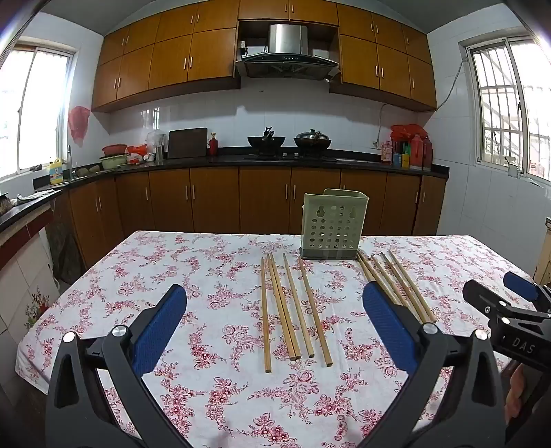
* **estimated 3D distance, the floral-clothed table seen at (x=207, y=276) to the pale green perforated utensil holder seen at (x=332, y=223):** 0.27 m.
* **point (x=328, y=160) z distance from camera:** 1.61 m.
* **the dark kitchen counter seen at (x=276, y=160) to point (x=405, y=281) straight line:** 1.29 m.
